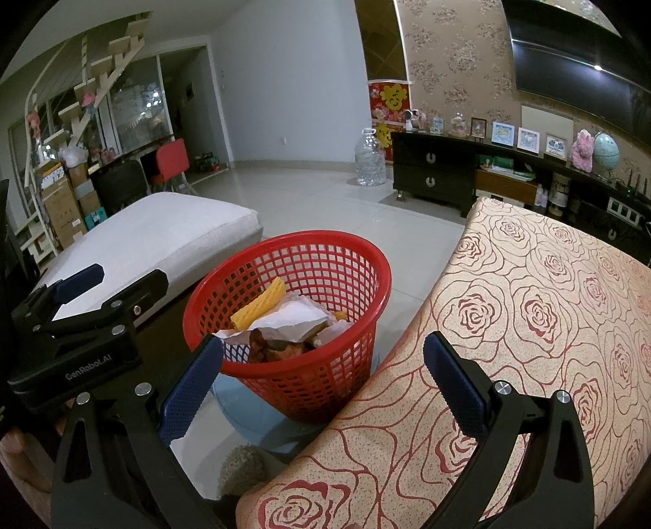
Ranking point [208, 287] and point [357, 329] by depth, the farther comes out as point [208, 287].
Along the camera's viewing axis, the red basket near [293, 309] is 29 cm out.
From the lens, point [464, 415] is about 7 cm away.
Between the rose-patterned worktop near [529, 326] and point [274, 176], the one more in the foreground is the rose-patterned worktop near [529, 326].
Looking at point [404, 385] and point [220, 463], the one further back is point [220, 463].
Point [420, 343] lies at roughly 23 cm from the camera.
